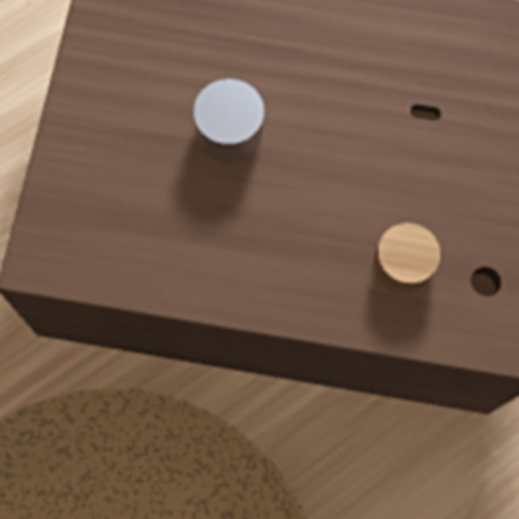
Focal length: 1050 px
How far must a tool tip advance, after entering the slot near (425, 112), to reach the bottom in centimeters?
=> 0.5
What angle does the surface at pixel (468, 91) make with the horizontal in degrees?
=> 0
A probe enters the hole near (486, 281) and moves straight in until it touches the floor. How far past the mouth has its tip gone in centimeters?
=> 0.8
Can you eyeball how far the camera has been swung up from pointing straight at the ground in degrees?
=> 16
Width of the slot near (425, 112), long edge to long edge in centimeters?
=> 0.5
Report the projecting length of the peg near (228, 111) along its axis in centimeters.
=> 1.6
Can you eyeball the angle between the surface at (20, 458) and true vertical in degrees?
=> 64
